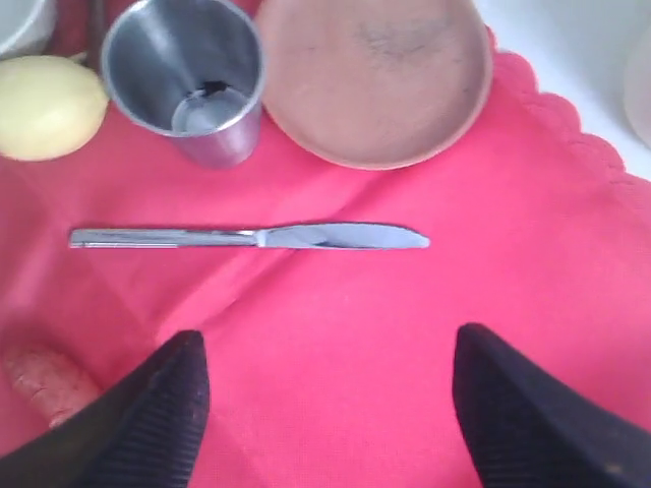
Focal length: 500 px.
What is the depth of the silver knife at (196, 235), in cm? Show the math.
Actual size ≈ 21.3 cm
Opposite edges: (69, 235), (423, 235)
Size in pixels = 423 - 69 = 354 px
Distance from the camera = focal length * actual size / size in pixels = 500 * 21.3 / 354 = 30.1 cm
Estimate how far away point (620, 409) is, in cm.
28.7
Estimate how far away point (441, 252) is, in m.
0.308
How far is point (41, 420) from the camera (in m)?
0.275
